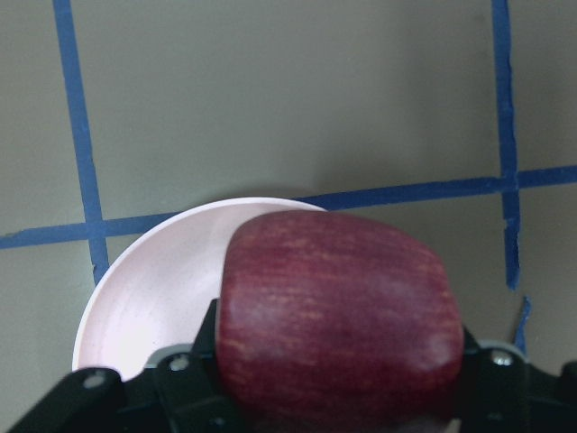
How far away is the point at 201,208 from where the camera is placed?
0.214m

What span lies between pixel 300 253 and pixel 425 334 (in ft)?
0.128

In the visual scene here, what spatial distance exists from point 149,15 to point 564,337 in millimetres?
304

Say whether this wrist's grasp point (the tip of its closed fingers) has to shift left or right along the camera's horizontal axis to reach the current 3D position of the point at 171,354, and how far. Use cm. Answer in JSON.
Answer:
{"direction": "left", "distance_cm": 4.3}

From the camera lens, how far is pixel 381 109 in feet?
0.777

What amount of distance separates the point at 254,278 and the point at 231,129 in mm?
142

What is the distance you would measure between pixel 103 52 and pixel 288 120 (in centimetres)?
10.9

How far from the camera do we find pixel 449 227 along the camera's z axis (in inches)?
9.60

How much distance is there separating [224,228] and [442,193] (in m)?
0.125

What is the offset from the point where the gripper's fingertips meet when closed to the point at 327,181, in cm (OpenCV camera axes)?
(0.7, -5.7, 8.2)

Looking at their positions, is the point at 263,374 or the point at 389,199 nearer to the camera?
the point at 263,374

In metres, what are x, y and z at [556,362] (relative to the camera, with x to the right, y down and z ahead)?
(0.157, 0.089, 0.253)

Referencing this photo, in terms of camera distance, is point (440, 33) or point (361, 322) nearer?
point (361, 322)

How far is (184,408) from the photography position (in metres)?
0.085

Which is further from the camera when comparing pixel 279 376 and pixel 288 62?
pixel 288 62

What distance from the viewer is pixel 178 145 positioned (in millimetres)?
238

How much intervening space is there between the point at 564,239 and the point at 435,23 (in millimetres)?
145

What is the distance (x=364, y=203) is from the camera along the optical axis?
0.795 feet

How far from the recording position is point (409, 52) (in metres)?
0.234

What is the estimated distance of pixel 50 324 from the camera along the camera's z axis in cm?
24.8

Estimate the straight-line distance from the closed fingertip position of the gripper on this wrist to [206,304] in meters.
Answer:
0.104

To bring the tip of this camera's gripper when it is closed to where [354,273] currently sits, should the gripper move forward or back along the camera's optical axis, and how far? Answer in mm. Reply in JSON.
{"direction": "back", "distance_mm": 45}

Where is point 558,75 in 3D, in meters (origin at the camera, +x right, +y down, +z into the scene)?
(0.147, -0.078, 0.235)

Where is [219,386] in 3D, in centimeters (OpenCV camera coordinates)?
(-1.9, 4.3, 10.6)

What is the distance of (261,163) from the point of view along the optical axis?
240mm
